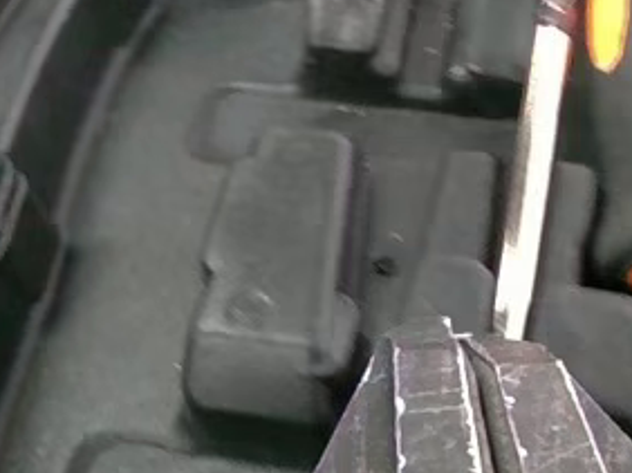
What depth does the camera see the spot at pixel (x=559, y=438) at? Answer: 6.9 centimetres.
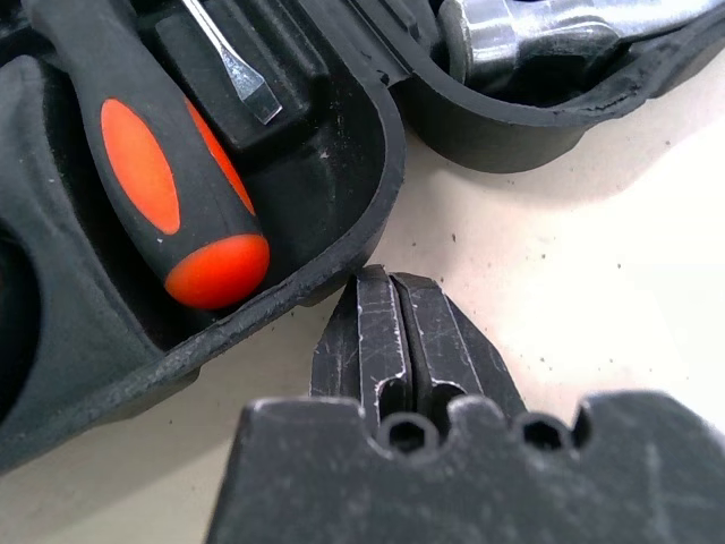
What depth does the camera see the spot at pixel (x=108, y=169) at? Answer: 8.4 centimetres.
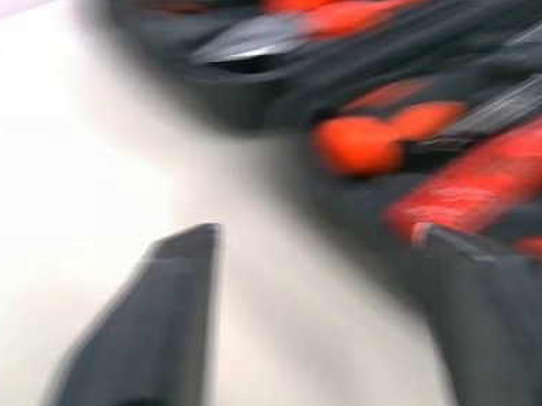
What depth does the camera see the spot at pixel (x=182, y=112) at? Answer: 23.5 centimetres.
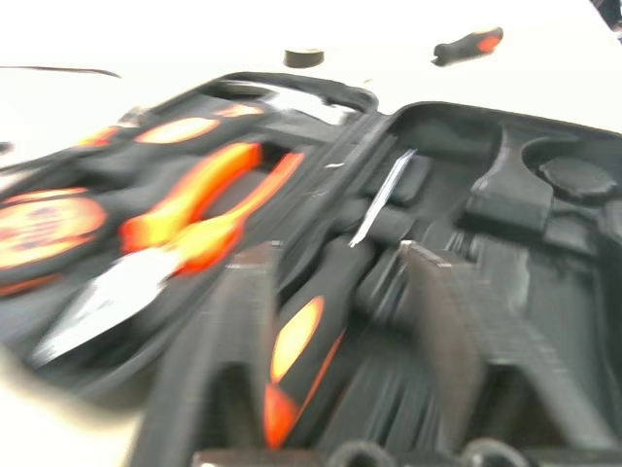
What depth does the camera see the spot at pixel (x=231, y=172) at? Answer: 20.8 centimetres.
